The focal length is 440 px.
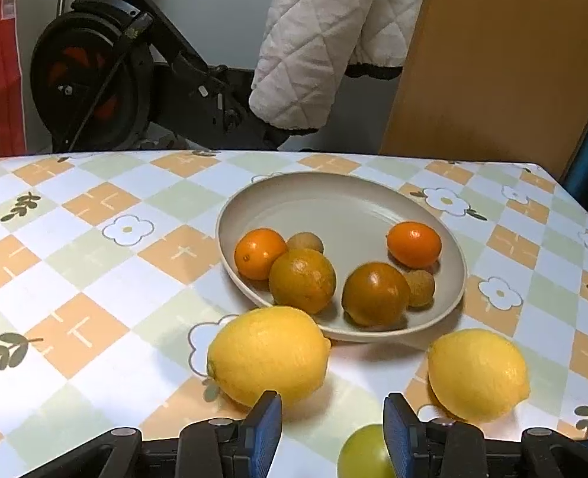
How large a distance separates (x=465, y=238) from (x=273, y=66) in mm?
544

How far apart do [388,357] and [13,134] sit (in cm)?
106.6

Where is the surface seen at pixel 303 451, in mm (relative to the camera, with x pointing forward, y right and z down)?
(224, 4, 116)

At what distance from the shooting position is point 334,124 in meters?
1.356

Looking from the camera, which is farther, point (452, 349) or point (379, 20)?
point (379, 20)

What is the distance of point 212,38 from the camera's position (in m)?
1.275

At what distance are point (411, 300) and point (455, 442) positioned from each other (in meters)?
0.226

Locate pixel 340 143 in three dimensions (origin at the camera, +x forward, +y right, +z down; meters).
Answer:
(1.385, 0.143, -0.307)

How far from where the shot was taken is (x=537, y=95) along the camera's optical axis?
59.0 centimetres

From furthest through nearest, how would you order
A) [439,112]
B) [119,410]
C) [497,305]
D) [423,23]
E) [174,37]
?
[174,37], [439,112], [423,23], [497,305], [119,410]

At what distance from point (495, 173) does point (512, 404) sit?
416 mm

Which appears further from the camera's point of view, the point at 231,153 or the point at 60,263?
the point at 231,153

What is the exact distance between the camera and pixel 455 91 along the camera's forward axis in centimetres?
63.3

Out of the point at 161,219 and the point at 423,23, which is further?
the point at 423,23

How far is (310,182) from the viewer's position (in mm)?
409

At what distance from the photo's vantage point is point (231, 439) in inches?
4.16

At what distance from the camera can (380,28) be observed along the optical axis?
29.97 inches

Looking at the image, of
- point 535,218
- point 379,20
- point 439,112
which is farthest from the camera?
point 379,20

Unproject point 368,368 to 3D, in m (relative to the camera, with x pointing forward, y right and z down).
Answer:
(0.277, 0.048, 0.084)

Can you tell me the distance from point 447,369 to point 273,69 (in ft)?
2.294

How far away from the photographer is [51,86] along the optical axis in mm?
1148

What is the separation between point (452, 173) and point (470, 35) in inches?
9.36

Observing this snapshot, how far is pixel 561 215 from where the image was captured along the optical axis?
1.640 feet
